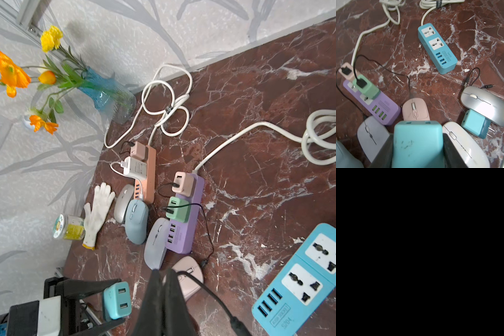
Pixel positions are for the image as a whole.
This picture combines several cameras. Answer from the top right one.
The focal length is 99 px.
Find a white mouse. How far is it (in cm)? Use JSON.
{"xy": [466, 144], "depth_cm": 19.1}
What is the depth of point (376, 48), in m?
0.329
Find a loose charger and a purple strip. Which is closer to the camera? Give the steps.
Loose charger: pixel (475, 125), depth ≈ 20.7 cm
Purple strip: pixel (376, 102), depth ≈ 23.0 cm
Compare the depths: 20.7 < 23.0
Closer: loose charger
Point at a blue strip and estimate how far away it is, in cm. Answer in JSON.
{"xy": [437, 47], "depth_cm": 27.9}
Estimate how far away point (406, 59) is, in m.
0.307
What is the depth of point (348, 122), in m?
0.247
